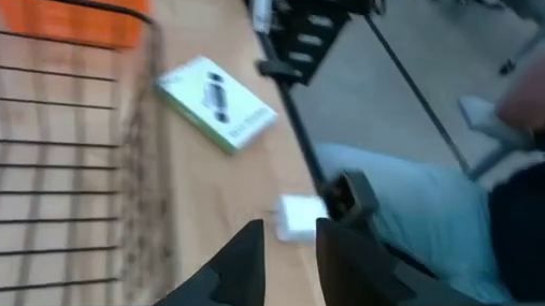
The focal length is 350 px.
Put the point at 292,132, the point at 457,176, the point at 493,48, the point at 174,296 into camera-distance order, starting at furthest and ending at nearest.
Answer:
the point at 493,48, the point at 457,176, the point at 292,132, the point at 174,296

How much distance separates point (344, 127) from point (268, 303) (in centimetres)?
169.7

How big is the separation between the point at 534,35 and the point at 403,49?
1.401m

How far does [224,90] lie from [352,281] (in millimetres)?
347

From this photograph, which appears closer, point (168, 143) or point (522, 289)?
point (168, 143)

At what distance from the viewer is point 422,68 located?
2711 mm

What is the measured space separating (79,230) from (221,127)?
16.8 centimetres

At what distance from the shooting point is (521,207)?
63.7 cm

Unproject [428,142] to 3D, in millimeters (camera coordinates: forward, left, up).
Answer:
(2125, -929, 63)

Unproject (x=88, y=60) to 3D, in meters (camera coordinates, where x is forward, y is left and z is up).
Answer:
(0.372, 0.200, 0.101)

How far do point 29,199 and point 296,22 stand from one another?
1.792ft

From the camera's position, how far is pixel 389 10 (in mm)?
3188

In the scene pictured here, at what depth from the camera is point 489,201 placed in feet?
2.356

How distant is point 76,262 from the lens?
24.8 cm

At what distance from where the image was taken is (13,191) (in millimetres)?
259

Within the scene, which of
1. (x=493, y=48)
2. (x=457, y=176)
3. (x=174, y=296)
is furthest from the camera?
(x=493, y=48)

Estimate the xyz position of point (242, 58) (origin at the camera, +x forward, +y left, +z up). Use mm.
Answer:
(478, 41, 128)

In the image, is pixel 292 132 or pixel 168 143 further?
pixel 292 132

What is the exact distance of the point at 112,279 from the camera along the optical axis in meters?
0.250

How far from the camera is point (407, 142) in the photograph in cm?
205.0

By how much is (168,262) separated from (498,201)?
0.674 m

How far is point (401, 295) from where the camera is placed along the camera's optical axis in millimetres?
60

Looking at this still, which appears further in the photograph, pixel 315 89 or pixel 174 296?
pixel 315 89
